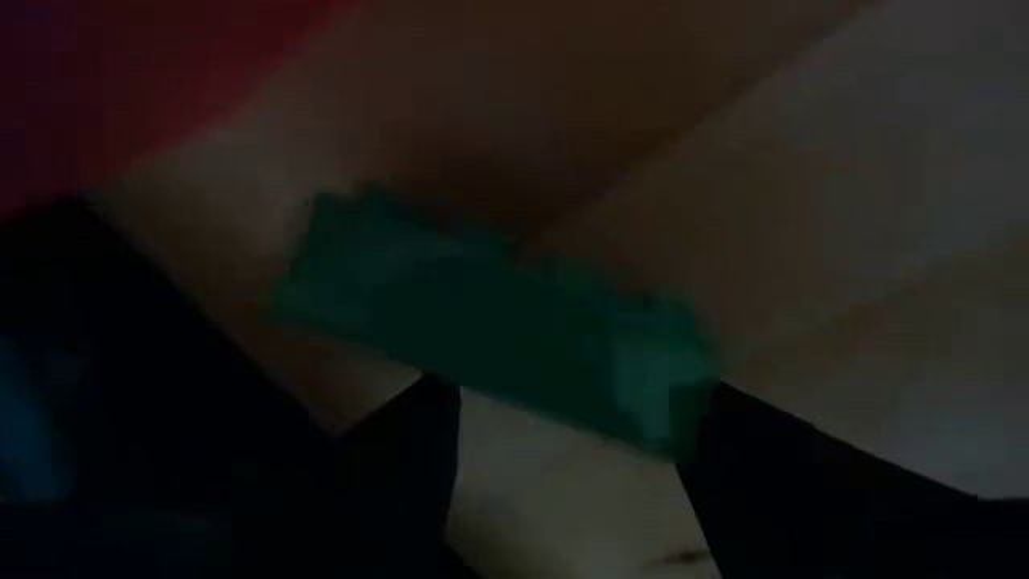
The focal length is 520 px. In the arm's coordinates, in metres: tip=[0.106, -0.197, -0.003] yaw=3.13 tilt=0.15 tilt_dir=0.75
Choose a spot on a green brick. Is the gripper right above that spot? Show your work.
Green brick: pixel (500, 328)
Where the gripper would land: (567, 361)
Gap right in the picture ≈ -0.010 m
Gap up in the picture ≈ 0.022 m
Picture right, in the arm's axes = (cos(yaw), sin(yaw)) = (cos(3.13), sin(3.13)) = (-1.000, 0.012)
Picture up, in the arm's axes = (-sin(yaw), cos(yaw)) = (-0.012, -1.000)
Move = gap right · picture right + gap up · picture up = -0.010 · (-1.000, 0.012) + 0.022 · (-0.012, -1.000) = (0.010, -0.022) m
New position = tip + move = (0.106, -0.197) + (0.010, -0.022) = (0.116, -0.219) m
Length of the move = √(0.010² + (-0.022)²) = 0.024 m
Lined up (within 0.02 m)? 0.024 ≥ 0.02, so no
